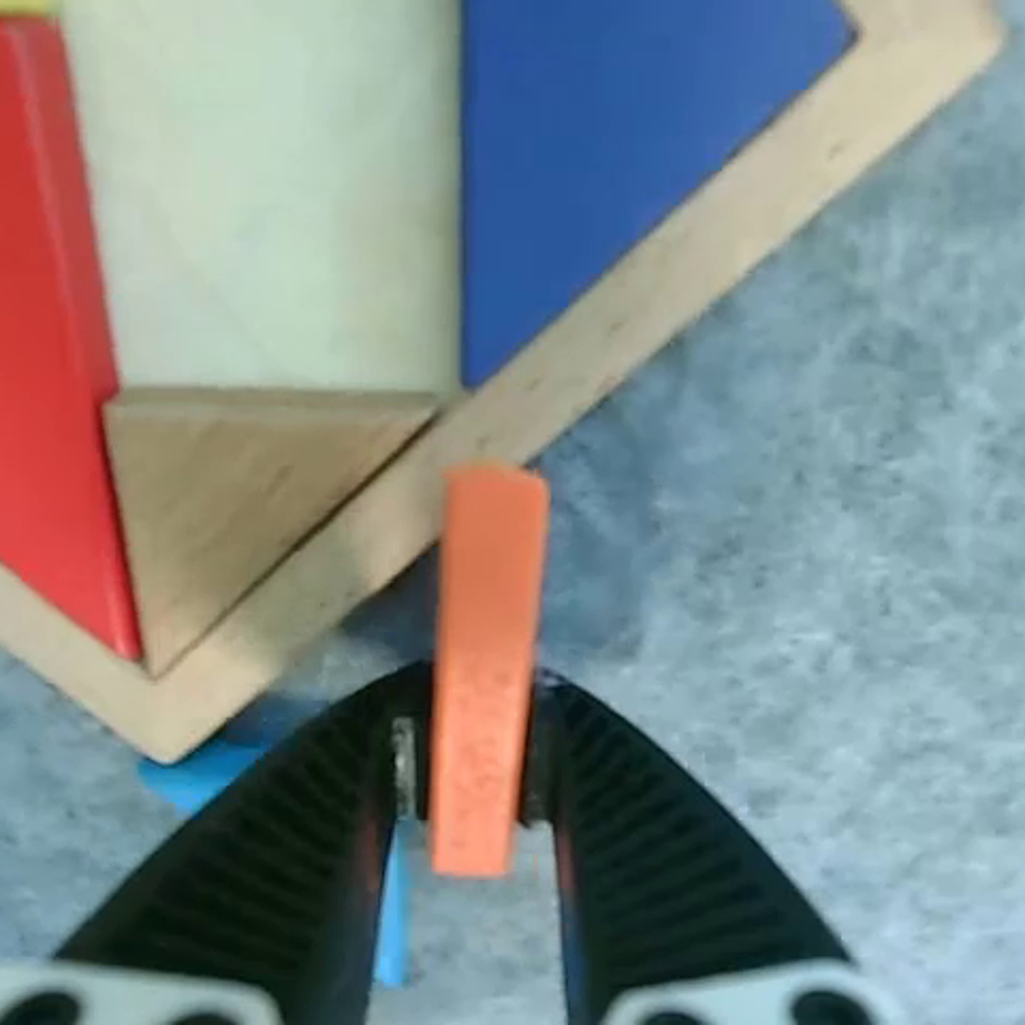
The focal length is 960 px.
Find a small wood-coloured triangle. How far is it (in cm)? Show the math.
Pixel: (255, 490)
Opposite edges: (152, 389), (297, 540)
Apparent size = √((297 − 152)² + (540 − 389)²) = 209 px
Real size ≈ 2.2 cm
Distance from the camera = focal length × real size ÷ apparent size = 960 × 2.2 ÷ 209 = 10.1 cm
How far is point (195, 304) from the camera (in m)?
0.103
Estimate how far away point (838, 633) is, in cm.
12.0
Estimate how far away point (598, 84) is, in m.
0.088
